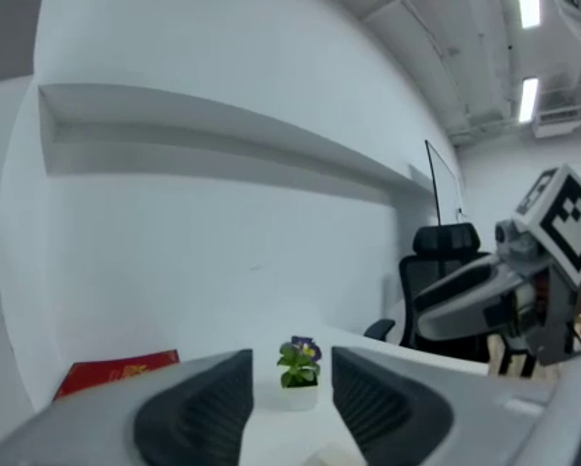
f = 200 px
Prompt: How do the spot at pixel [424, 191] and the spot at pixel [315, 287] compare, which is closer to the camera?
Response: spot at pixel [315, 287]

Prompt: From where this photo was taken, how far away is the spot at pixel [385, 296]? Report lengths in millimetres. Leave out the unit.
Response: 1108

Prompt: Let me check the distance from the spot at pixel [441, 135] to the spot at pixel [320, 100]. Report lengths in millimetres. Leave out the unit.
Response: 2879

